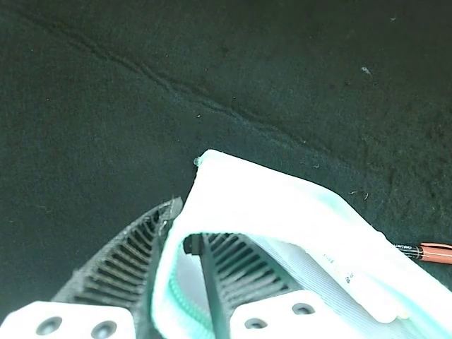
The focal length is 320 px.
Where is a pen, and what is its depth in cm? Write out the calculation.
Pixel: (428, 251)
Endpoints: (423, 260), (425, 243)
Apparent size = sqrt((425 - 423)**2 + (260 - 243)**2) = 17 px
True size ~ 1.3 cm
Distance from the camera = focal length * true size / apparent size = 320 * 1.3 / 17 = 24.5 cm
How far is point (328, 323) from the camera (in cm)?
7.8
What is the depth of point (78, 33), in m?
0.280
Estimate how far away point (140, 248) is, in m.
0.104
